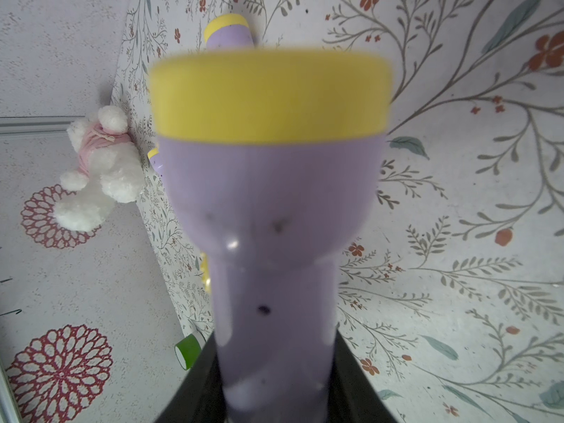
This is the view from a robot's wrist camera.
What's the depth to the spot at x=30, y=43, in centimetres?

approx. 43 cm

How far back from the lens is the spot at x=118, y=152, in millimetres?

approx. 507 mm

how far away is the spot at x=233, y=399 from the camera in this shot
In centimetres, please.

approx. 7 cm

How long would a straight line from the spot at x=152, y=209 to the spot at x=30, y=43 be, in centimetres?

approx. 37 cm

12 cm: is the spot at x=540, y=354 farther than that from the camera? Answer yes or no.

yes

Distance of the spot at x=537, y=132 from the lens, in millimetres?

approx. 130 mm

